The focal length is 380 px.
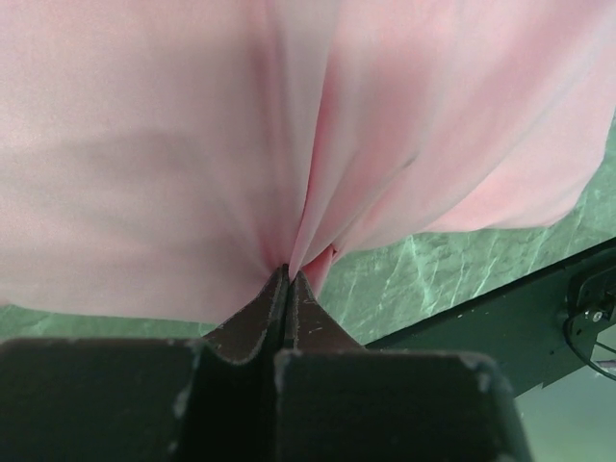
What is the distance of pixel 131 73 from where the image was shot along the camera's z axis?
129 millimetres

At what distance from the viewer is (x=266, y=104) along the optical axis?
145mm

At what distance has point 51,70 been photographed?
0.121 meters

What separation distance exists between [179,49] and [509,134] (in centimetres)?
15.5

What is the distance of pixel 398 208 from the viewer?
0.176m

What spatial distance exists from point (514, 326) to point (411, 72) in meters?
0.231

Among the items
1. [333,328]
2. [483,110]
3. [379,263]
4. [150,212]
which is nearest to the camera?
[333,328]

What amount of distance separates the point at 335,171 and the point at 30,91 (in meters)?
0.110

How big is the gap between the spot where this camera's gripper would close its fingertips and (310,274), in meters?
0.022

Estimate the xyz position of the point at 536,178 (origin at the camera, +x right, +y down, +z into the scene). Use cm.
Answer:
(13.2, -3.1, 21.3)

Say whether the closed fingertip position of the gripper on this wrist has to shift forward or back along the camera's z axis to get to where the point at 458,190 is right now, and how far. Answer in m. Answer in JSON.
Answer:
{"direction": "forward", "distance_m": 0.036}

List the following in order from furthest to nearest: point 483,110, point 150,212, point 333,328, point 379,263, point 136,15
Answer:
1. point 379,263
2. point 483,110
3. point 150,212
4. point 136,15
5. point 333,328

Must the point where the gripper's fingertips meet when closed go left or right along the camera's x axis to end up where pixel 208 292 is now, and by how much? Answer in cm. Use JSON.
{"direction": "left", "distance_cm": 3.8}

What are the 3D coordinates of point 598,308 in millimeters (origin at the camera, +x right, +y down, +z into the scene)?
(253, 65, 323)

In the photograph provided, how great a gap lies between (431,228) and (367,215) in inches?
2.33

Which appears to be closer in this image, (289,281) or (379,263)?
(289,281)

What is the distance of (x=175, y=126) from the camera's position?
0.140m

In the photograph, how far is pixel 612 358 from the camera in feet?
1.256

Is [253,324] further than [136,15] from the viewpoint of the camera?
No

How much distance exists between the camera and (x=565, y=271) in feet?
0.983

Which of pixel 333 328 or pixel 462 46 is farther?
pixel 462 46

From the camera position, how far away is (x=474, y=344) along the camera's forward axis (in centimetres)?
27.9

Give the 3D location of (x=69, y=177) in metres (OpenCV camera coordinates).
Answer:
(-0.084, -0.020, 0.132)

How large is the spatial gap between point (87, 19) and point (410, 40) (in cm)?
11.7

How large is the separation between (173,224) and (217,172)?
27mm

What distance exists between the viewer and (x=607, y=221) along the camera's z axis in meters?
0.305

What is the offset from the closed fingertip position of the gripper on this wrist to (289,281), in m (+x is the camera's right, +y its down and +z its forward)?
(0.000, -0.001, -0.019)
